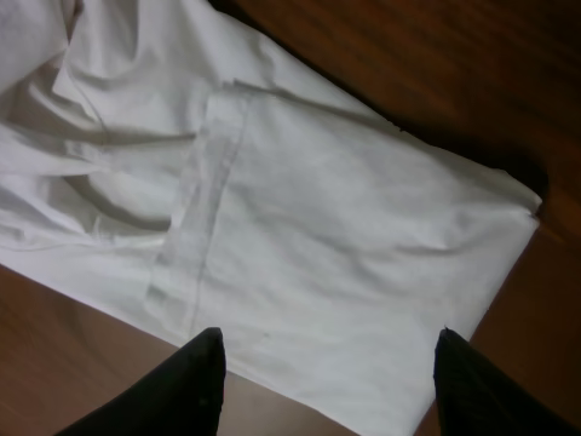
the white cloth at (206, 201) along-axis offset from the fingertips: 6.3 in
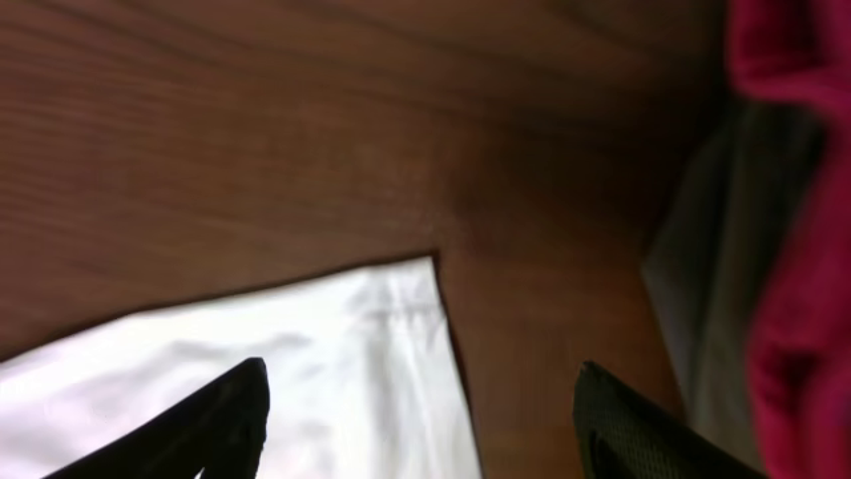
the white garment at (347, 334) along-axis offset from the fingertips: 3.5 in
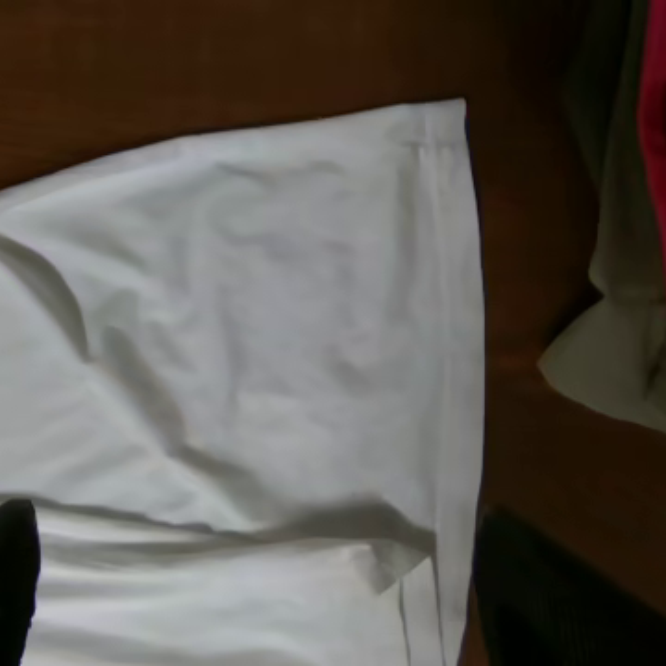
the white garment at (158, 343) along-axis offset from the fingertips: 8.9 in
